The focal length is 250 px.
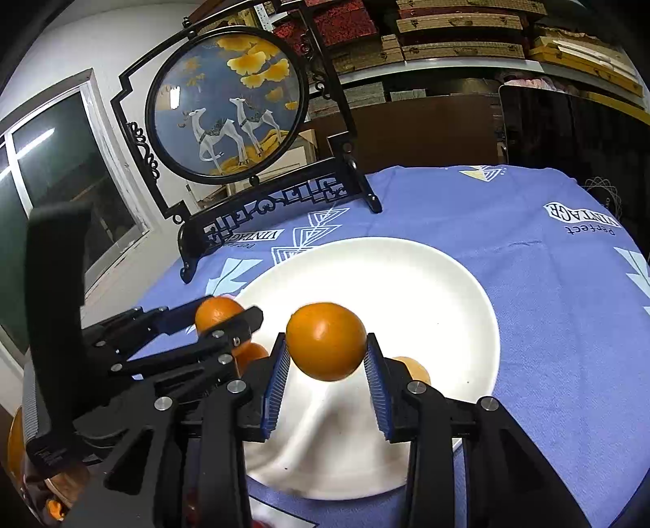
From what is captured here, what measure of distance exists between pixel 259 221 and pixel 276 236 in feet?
0.20

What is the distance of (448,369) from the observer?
0.526 ft

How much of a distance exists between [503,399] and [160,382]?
20.7 centimetres

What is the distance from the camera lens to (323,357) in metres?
0.10

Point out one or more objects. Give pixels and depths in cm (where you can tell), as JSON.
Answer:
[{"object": "pale peeled fruit", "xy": [410, 367]}, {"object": "smooth orange", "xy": [326, 340], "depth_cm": 9.7}, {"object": "plate", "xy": [406, 276], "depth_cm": 24.3}]

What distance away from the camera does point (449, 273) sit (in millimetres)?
208

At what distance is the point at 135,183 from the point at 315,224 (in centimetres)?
121.1

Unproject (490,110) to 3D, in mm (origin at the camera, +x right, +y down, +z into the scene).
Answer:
(644, -657, 663)

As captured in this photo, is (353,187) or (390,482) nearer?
(390,482)

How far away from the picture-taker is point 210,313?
0.16 meters

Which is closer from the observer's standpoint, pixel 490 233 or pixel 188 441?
pixel 188 441

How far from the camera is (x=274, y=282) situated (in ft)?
0.93

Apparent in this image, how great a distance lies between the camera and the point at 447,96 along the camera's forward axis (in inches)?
28.26

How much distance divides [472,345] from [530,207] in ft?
0.88

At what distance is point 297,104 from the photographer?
0.35 meters

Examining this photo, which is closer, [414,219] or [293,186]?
[414,219]

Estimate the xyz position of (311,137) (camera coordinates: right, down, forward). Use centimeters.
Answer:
(-7.4, -66.5, 106.3)

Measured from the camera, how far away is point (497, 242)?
0.812 feet
